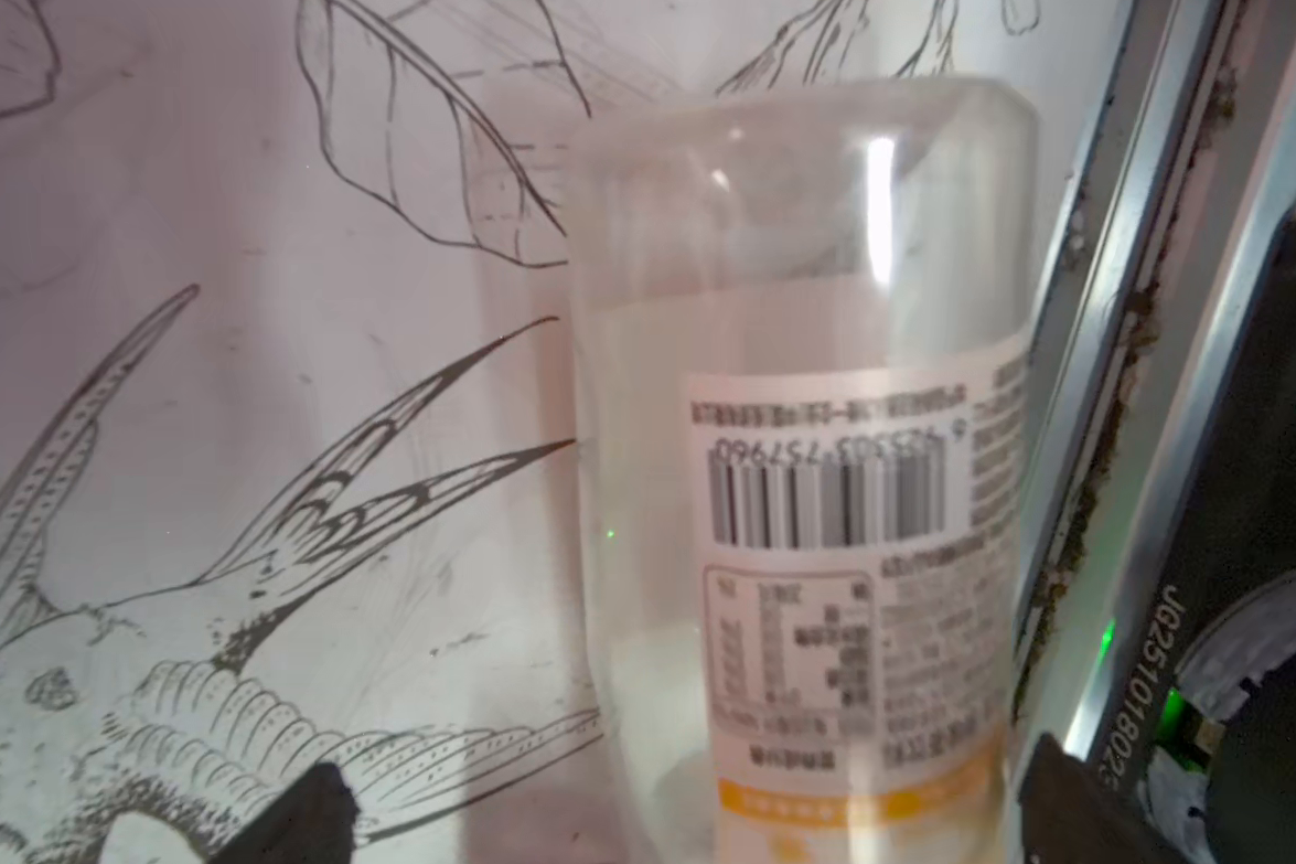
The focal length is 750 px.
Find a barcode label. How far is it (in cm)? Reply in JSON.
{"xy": [839, 503], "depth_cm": 7.9}
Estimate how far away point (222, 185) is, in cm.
11.5
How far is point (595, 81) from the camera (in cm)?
12.0
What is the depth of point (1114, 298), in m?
0.148
